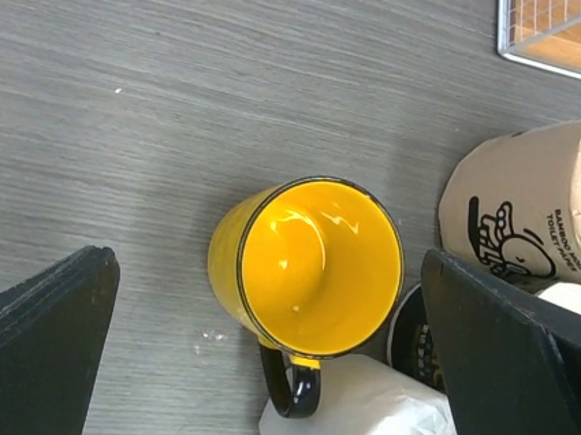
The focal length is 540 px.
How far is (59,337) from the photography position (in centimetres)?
10.8

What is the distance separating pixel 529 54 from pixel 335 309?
0.259m

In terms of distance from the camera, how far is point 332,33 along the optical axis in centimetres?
35.8

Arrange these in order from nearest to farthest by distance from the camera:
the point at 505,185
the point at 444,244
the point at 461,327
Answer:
1. the point at 461,327
2. the point at 505,185
3. the point at 444,244

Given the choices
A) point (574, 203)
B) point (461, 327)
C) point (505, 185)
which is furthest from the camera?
point (505, 185)

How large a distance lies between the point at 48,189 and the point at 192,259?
8.9 cm

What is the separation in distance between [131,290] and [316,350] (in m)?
0.116

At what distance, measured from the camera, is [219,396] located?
12.69 inches

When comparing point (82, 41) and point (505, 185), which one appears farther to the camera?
point (505, 185)

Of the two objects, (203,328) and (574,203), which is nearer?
(574,203)

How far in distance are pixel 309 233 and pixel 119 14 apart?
173 millimetres

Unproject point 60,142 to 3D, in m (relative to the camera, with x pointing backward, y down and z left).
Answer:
(-0.295, -0.042, 0.128)

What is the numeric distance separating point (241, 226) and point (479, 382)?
15.5 cm

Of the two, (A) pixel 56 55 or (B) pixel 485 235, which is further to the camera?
(B) pixel 485 235

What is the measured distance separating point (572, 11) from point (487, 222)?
0.696 ft

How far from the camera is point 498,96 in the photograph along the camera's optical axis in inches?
16.00

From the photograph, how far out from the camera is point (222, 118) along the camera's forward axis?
0.328 metres

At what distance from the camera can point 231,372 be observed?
0.325 meters

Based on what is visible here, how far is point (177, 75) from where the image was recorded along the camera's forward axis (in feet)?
1.047

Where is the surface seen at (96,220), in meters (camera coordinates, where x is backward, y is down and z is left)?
(-0.300, 0.002, 0.110)

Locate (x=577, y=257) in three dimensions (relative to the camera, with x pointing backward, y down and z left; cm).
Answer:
(-28.5, 2.1, -15.1)

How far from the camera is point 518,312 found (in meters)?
0.098

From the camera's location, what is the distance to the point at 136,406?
1.001 feet
